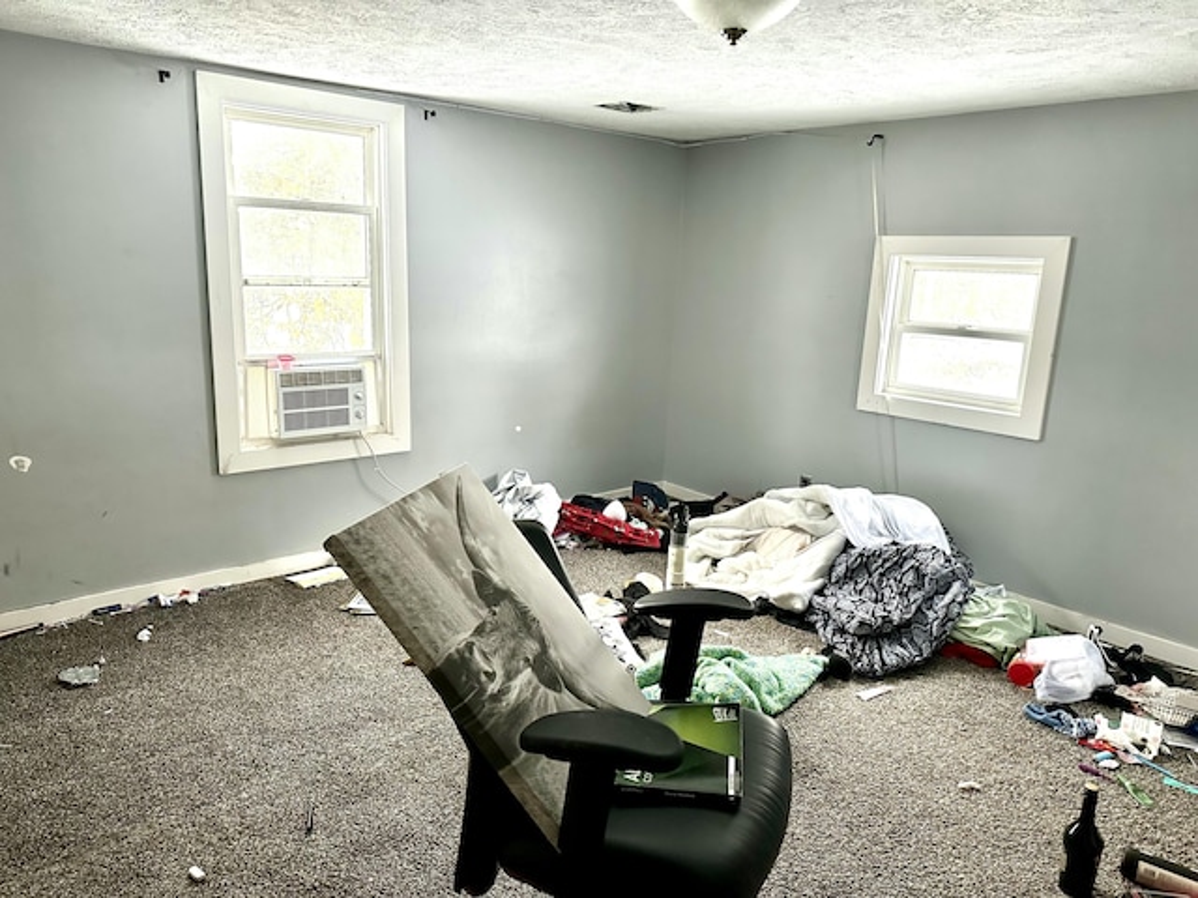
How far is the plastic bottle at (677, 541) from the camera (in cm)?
334.7
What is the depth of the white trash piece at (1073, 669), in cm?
298.0
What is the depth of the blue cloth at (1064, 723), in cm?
276.7
